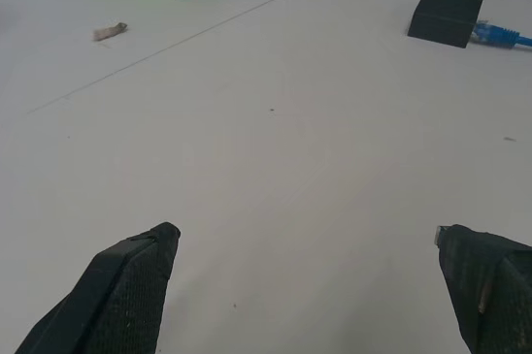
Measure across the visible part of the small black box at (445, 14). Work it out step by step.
True size: about 4.2 cm
Edges: (417, 9), (476, 21)
Size in pixels = sqrt((476 - 417)^2 + (21 - 9)^2) = 60 px
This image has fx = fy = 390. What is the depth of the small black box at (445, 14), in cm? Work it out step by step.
Distance from the camera = focal length * true size / size in pixels = 390 * 4.2 / 60 = 27.3 cm
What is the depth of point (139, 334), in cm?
7.5
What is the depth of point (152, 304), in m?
0.084
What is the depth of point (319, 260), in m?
0.163
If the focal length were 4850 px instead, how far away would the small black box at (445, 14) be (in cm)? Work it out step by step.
Distance from the camera = focal length * true size / size in pixels = 4850 * 4.2 / 60 = 339.5 cm
